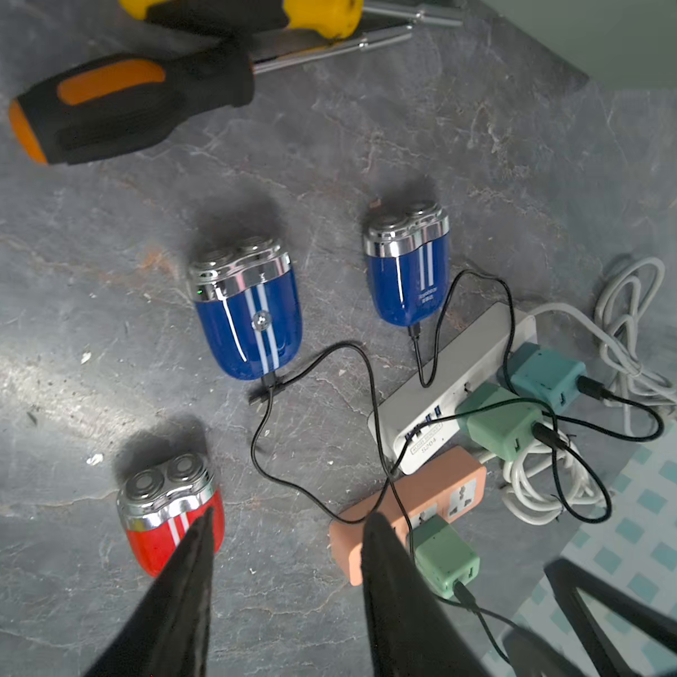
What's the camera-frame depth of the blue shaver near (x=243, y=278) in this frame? Around 185 millimeters.
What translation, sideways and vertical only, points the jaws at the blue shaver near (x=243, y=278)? 20 millimeters to the left, 25 millimeters up.
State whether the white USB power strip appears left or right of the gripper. Right.
